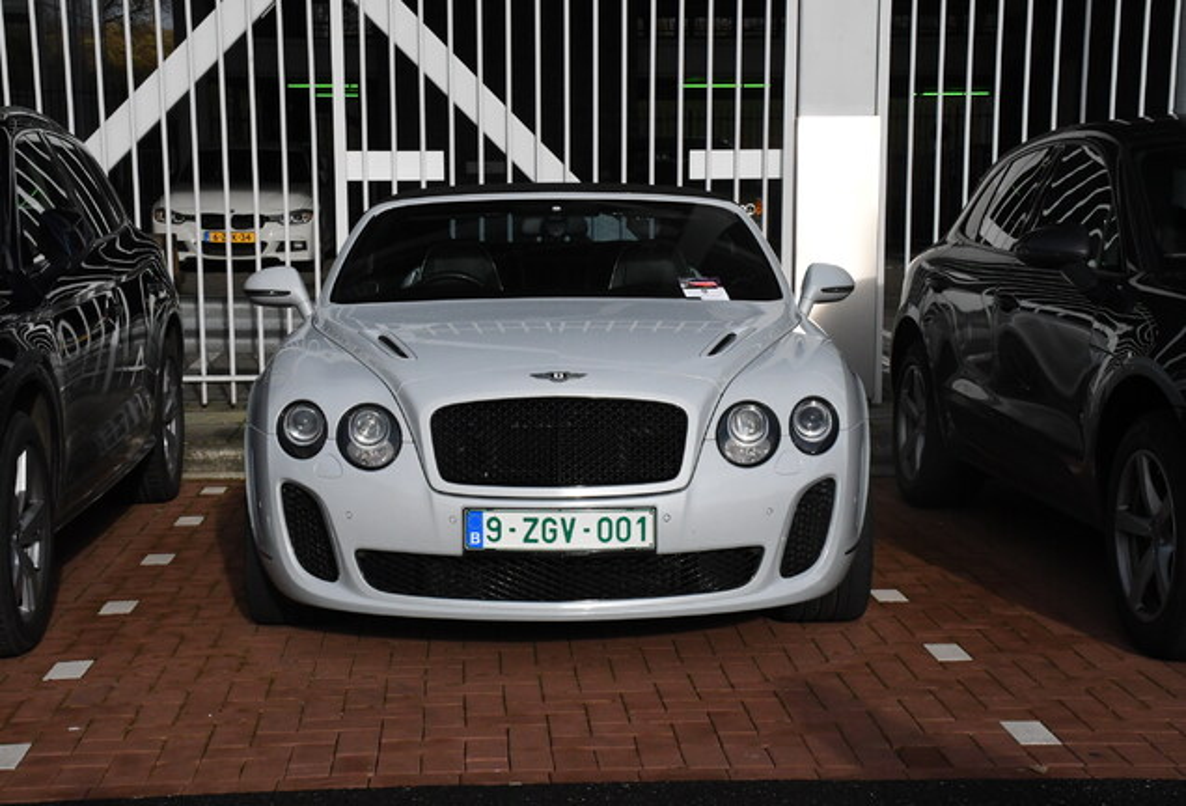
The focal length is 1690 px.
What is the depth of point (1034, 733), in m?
4.32
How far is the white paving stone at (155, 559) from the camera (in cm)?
654.1
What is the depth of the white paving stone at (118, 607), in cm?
578.5
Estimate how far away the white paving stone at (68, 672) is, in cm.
497.3
